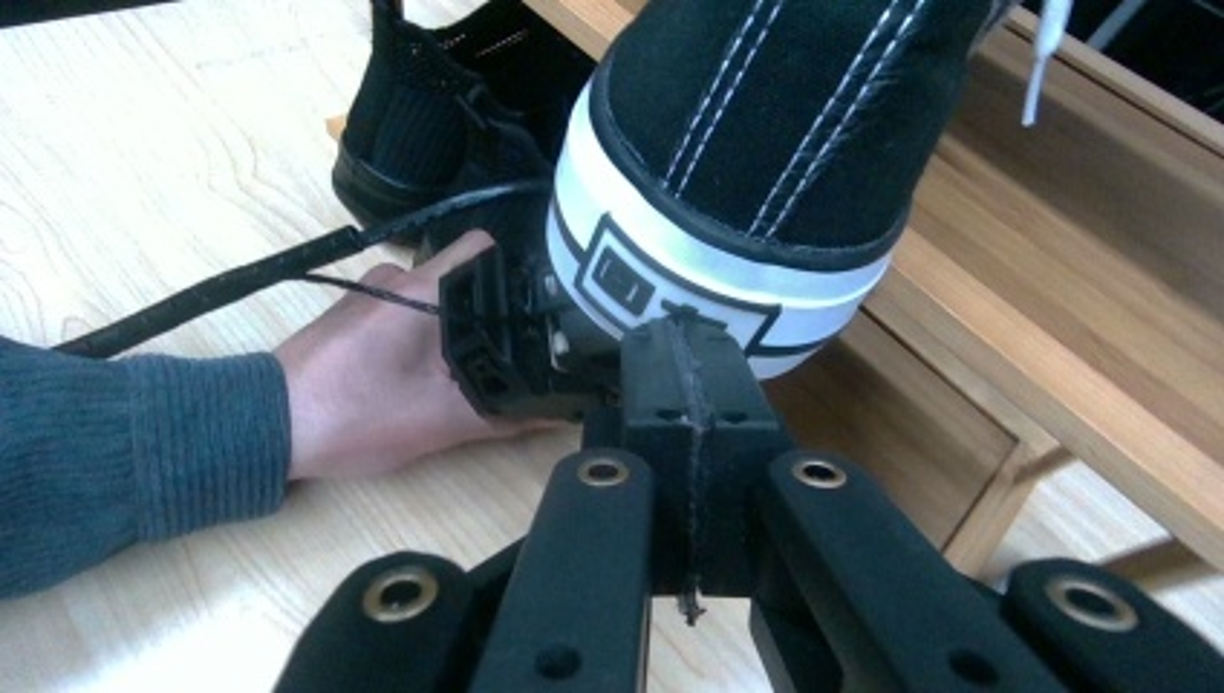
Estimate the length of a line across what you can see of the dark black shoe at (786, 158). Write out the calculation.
Actual span ≈ 7.7 cm
Endpoints: (596, 70), (905, 213)
Span in the image = √((905 - 596)² + (213 - 70)²) = 340 px
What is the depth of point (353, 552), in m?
0.28
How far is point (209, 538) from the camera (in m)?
0.27
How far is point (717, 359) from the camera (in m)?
0.10
